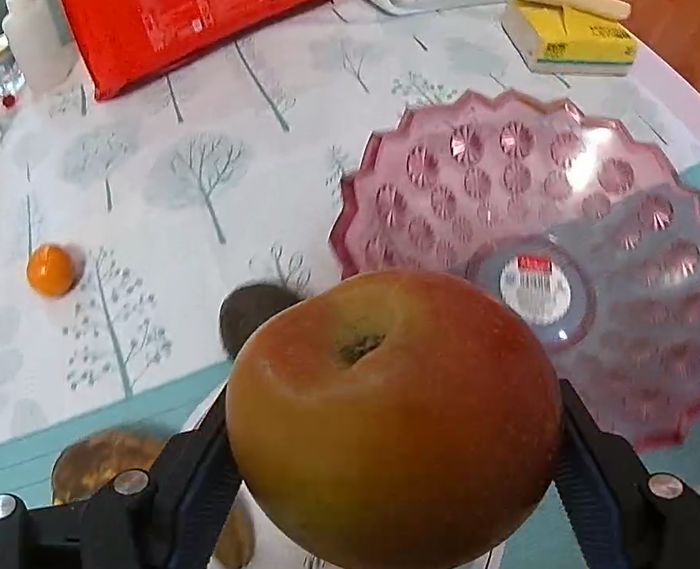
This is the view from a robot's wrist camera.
- Find the distance between the spot at (612, 155) and the camera. Measure in inches.
- 13.0 inches.
- Which sits closer to the camera, the spot at (407, 189) or the spot at (314, 323), in this frame?
- The spot at (314, 323).
- Distance of the spot at (337, 368) from the lens? Measure in inches.
- 3.1 inches.
